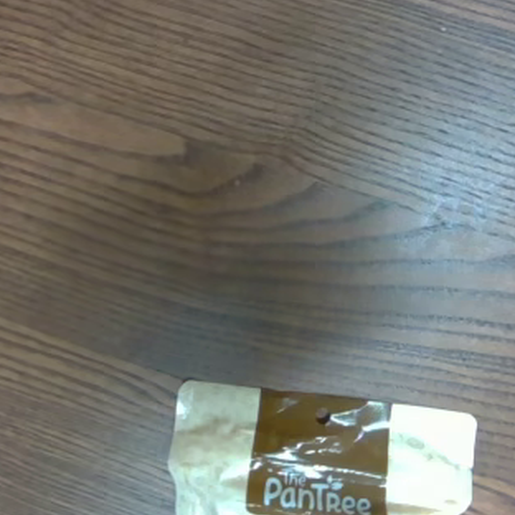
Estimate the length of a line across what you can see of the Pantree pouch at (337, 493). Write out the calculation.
True span ≈ 15.3 cm
Edge pixels: (174, 477), (466, 507)
Span in pixels = √((466 − 174)² + (507 − 477)²) = 294 px
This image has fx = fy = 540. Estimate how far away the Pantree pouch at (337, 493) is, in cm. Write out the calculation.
Depth = focal length × true span ÷ span in pixels = 540 × 15.3 ÷ 294 = 28.1 cm
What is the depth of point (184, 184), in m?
0.27
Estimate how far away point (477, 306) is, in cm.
26.8
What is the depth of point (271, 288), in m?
0.28
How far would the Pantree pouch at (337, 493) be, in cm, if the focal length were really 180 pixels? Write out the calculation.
Depth = focal length × true span ÷ span in pixels = 180 × 15.3 ÷ 294 = 9.4 cm
